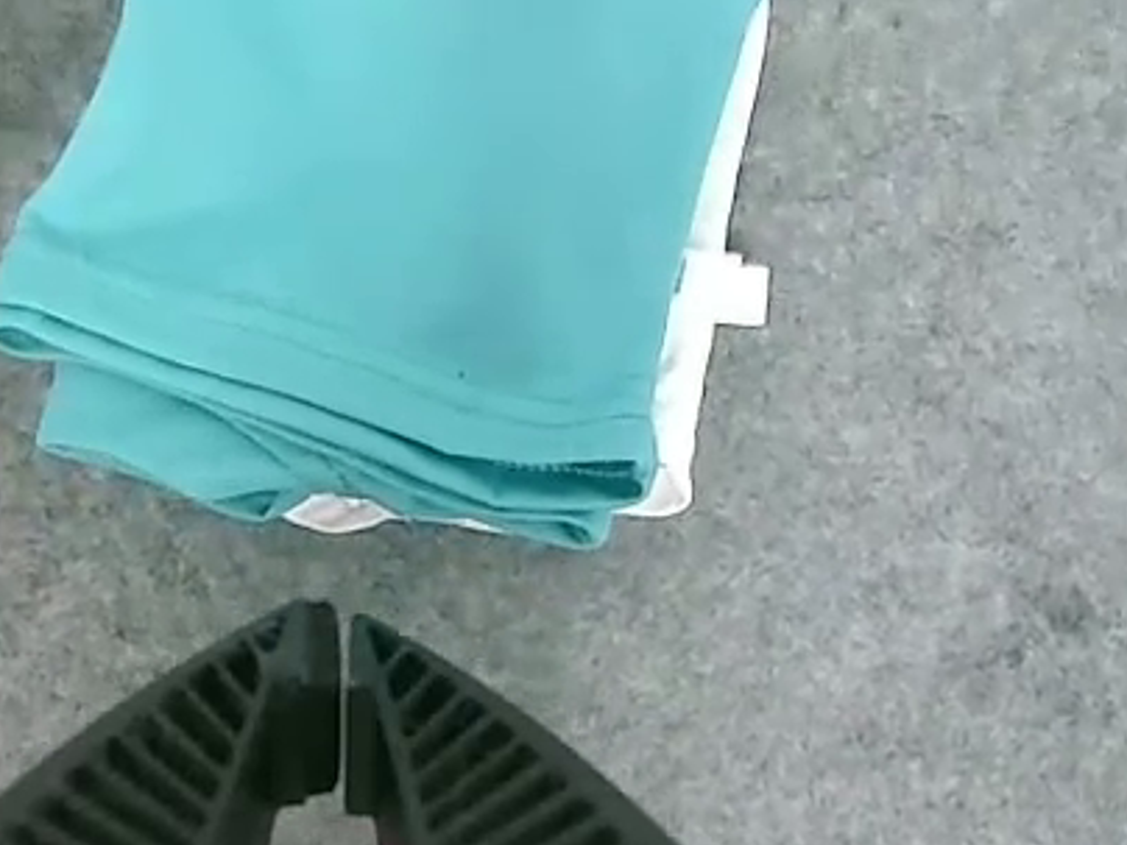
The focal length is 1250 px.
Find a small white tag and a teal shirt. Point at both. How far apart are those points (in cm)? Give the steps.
Small white tag: pixel (723, 291), depth ~ 29.4 cm
Teal shirt: pixel (400, 157), depth ~ 28.0 cm
Difference across the image ~ 8.0 cm
Depth difference = 29.4 - 28.0 = 1.4 cm
Straight-line distance = sqrt(difference across the image**2 + depth difference**2) = sqrt(8.0**2 + 1.4**2) = 8.1 cm
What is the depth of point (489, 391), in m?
0.268
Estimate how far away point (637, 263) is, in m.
0.280
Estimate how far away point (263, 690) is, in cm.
11.8
